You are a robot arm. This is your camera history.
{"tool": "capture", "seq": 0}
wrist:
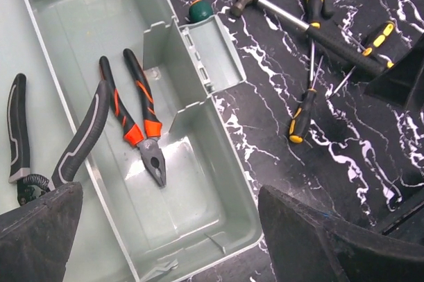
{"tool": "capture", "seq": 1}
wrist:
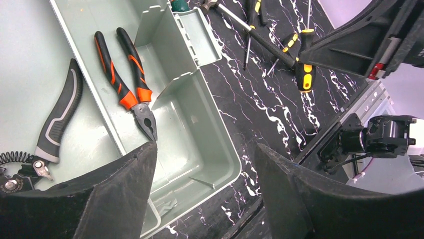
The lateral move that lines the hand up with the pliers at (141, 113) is 0.10 meters left.
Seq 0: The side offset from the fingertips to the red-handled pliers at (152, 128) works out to 0.03 meters left.
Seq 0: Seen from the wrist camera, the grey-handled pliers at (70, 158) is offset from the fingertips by 0.08 meters left.
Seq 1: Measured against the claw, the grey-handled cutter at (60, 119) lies left.
